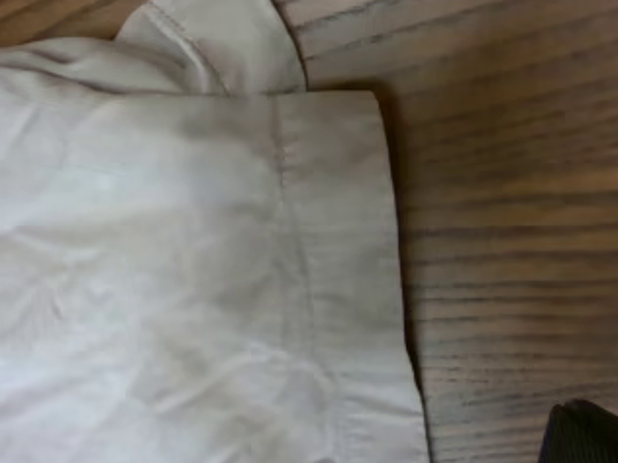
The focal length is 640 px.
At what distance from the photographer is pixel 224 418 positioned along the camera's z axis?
227mm

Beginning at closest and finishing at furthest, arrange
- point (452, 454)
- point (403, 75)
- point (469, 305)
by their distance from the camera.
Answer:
1. point (403, 75)
2. point (469, 305)
3. point (452, 454)

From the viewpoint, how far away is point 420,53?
7.15 inches

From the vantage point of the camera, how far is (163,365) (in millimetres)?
221

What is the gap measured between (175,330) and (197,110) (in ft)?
0.248

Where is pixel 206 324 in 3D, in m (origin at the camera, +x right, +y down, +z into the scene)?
(-0.035, 0.031, 0.216)

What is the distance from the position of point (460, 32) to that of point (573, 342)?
10.1 centimetres

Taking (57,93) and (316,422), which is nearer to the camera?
(57,93)

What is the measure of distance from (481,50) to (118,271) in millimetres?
133

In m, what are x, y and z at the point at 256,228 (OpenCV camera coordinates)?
(-0.017, -0.001, 0.205)

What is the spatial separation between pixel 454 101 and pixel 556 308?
71mm

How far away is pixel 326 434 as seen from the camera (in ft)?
0.750

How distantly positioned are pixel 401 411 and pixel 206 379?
0.220ft

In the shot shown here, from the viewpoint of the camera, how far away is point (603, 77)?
6.95 inches

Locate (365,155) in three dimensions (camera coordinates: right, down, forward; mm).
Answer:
(17, -23, 192)

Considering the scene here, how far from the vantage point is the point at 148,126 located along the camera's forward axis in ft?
0.639

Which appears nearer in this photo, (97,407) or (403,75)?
(403,75)

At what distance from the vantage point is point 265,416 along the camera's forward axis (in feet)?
0.749

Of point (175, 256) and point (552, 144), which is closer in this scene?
point (552, 144)

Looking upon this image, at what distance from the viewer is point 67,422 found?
23.2 centimetres

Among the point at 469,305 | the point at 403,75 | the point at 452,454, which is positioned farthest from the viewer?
the point at 452,454

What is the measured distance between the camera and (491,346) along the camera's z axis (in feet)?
0.688

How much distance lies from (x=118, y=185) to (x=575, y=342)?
0.150m
